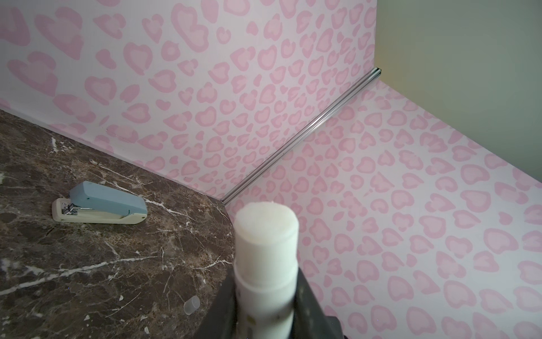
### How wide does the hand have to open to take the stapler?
about 77mm

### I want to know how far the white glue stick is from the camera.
about 66mm

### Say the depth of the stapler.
about 338mm

